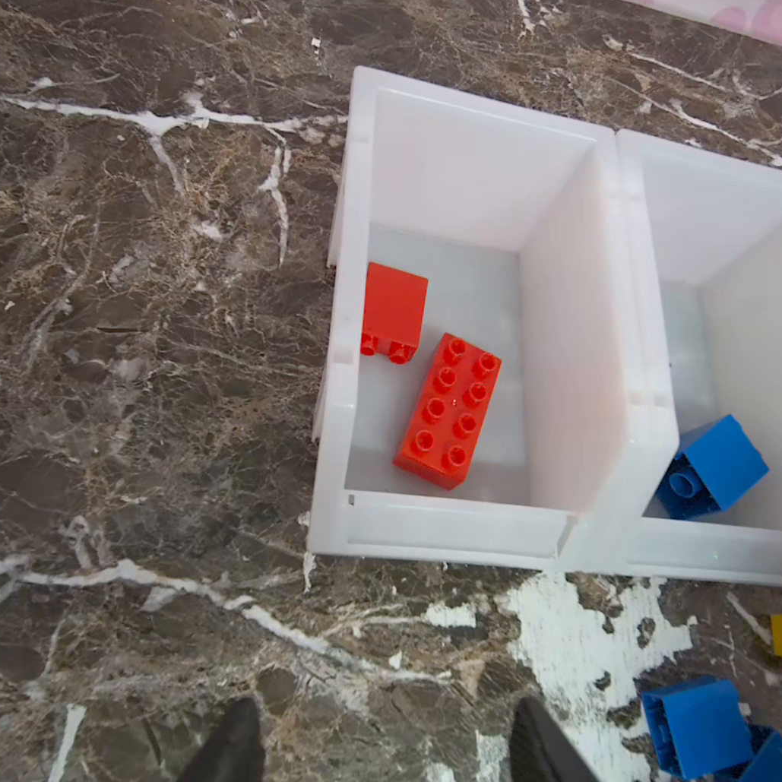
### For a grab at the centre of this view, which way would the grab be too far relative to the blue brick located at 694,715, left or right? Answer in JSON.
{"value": "left"}

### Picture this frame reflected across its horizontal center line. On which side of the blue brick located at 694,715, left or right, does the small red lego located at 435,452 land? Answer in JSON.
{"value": "left"}

